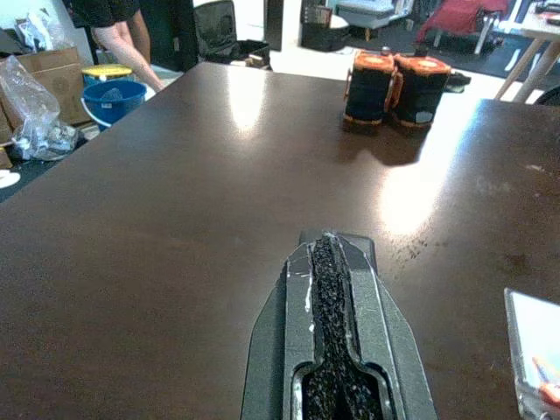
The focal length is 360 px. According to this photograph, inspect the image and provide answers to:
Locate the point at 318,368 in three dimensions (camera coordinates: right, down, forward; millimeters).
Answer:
(7, 28, 68)

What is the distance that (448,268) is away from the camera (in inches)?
12.11

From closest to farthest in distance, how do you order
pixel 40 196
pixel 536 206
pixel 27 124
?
pixel 40 196 < pixel 536 206 < pixel 27 124

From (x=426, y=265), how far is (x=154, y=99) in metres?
0.470

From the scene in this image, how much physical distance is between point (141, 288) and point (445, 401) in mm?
214

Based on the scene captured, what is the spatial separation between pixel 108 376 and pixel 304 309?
0.627 feet

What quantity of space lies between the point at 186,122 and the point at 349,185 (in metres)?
0.253

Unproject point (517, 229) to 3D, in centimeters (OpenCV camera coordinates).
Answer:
(23.5, 1.1, 36.0)

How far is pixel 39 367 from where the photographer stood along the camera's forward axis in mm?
218

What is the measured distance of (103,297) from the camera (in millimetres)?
261

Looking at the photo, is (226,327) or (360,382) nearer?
(360,382)

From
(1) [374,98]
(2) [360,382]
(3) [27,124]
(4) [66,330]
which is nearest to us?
(2) [360,382]

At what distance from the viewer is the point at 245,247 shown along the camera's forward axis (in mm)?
311

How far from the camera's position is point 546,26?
130.5 cm

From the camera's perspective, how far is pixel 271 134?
49.6 cm

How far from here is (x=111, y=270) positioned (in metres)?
0.281

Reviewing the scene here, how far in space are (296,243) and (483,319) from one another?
0.153 metres

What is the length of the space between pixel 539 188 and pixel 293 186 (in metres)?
0.293

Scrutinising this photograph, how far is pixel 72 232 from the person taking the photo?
12.31 inches

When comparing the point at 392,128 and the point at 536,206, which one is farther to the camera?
the point at 392,128

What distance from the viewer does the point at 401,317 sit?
0.080m

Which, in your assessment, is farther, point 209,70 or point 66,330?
point 209,70

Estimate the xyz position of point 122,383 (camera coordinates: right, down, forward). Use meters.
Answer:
(-0.091, 0.096, 0.213)
